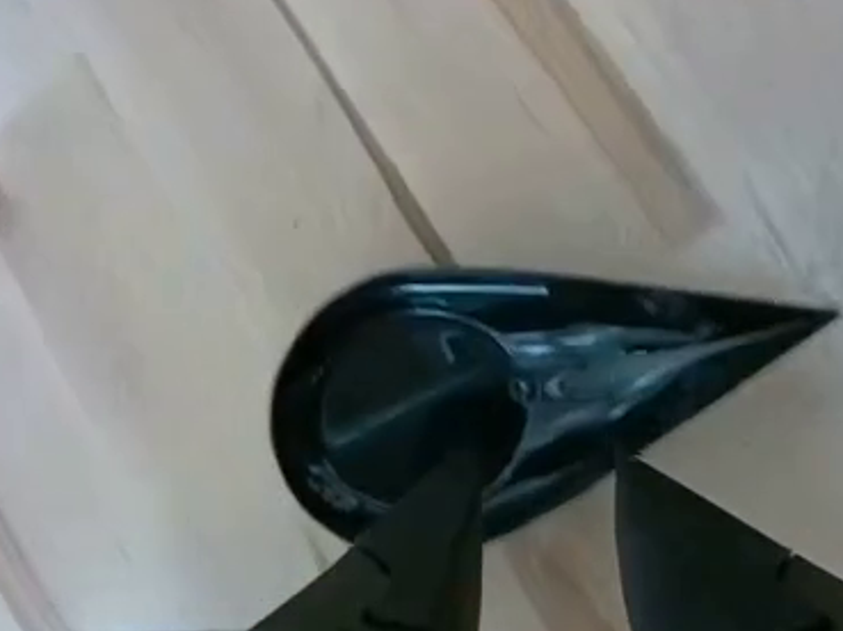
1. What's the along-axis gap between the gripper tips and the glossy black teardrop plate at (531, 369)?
1.7 cm
